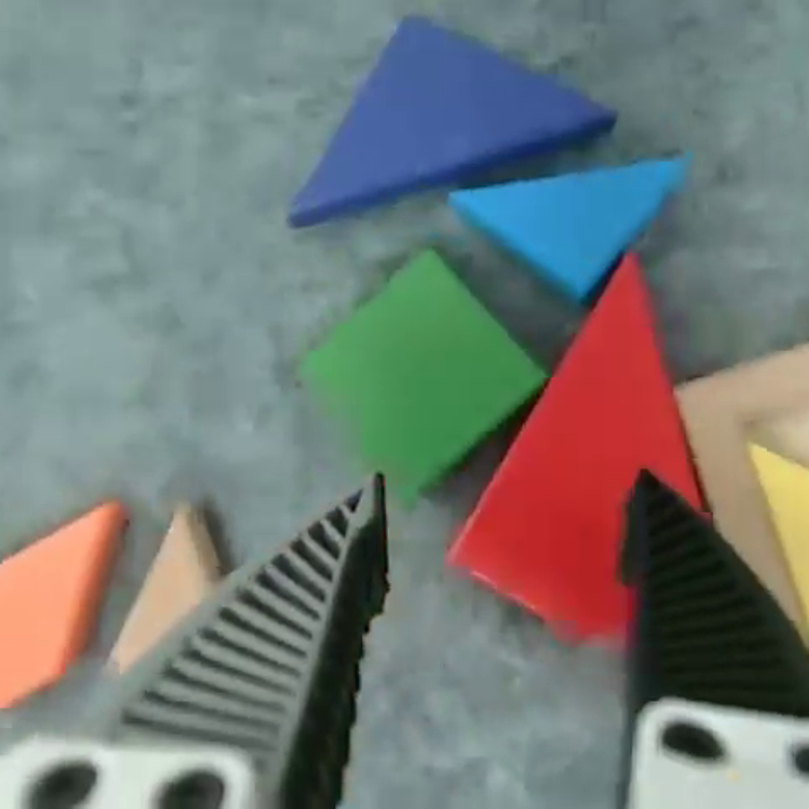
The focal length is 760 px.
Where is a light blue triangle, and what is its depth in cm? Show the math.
Location: (575, 218)
Edges: (568, 173), (589, 296)
Size in pixels = √((589 - 568)² + (296 - 173)²) = 125 px
Real size ≈ 2.4 cm
Depth = focal length · real size / size in pixels = 760 · 2.4 / 125 = 14.6 cm
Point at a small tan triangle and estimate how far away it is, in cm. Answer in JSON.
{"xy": [169, 582], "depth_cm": 14.8}
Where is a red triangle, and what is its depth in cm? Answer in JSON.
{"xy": [580, 457], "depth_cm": 14.4}
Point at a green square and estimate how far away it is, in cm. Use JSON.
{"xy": [422, 369], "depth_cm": 14.8}
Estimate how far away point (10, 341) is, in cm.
16.3
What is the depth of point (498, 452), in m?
0.157
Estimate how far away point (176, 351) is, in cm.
16.1
